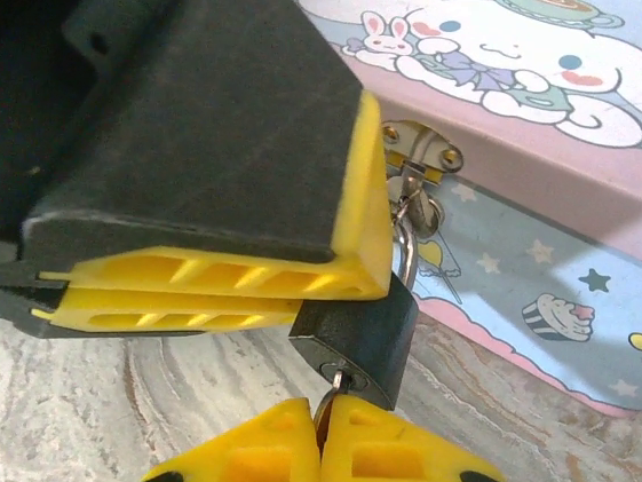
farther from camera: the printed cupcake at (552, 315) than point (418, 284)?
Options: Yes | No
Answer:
No
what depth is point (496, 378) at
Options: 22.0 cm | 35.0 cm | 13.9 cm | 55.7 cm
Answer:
13.9 cm
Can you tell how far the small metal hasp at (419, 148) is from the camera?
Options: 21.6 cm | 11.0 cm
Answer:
11.0 cm
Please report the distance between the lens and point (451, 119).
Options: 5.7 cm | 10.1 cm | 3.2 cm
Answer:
10.1 cm
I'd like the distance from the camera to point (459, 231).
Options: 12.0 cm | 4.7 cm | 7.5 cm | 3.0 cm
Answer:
12.0 cm
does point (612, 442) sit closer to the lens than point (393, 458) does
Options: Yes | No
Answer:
No
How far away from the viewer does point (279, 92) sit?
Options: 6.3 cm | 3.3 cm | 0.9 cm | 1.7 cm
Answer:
6.3 cm
